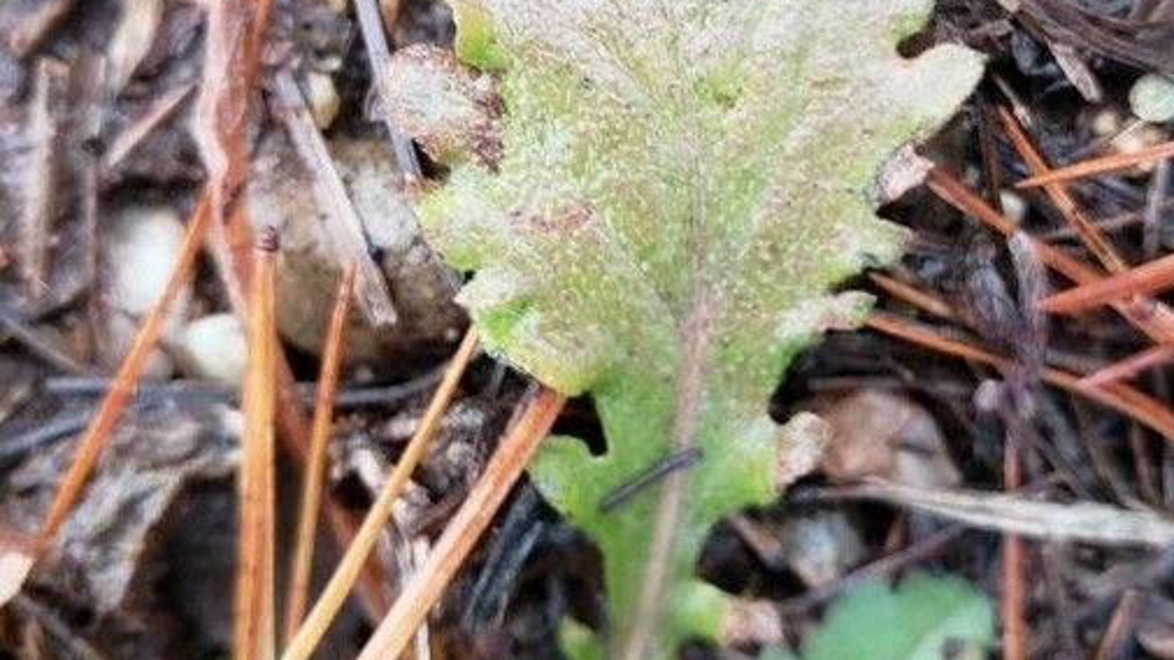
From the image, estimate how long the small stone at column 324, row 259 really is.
1.5 cm

